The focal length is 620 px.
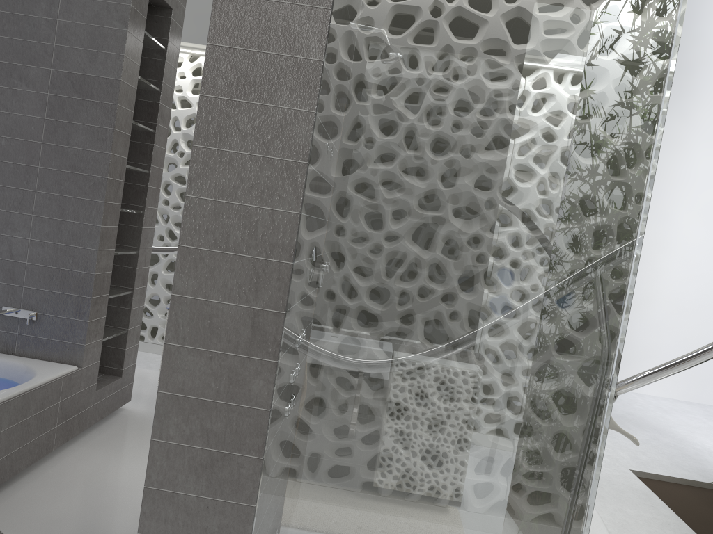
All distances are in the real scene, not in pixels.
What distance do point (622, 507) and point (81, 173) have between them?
13.3 feet

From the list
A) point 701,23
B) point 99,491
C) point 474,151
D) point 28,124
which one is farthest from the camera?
point 701,23

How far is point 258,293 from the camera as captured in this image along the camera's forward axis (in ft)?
5.38

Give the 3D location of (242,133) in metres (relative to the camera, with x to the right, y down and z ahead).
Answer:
(-0.30, -0.35, 1.62)

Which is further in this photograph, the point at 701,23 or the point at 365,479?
the point at 701,23

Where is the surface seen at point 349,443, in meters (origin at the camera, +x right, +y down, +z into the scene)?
(-0.02, 0.47, 1.65)

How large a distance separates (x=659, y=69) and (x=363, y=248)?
2.88 ft

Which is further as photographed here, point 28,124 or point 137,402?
point 137,402

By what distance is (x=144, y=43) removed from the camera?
149 inches

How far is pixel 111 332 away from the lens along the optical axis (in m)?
3.88

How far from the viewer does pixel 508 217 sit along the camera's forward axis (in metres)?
1.60

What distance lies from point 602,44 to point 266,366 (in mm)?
1205

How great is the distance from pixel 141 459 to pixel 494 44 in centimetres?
292

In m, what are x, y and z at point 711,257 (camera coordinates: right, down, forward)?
(4.81, -0.13, 8.35)

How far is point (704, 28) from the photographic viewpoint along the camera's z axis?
26.9ft

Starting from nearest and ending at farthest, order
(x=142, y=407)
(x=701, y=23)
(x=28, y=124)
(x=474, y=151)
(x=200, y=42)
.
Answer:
(x=474, y=151) → (x=28, y=124) → (x=142, y=407) → (x=200, y=42) → (x=701, y=23)

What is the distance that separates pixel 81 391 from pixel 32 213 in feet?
3.38

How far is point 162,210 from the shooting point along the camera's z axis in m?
6.38

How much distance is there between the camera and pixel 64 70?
335 centimetres

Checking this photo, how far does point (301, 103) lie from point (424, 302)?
0.61 meters

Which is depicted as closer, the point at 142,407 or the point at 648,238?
the point at 142,407

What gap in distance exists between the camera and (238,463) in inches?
65.5

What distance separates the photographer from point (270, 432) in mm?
1658
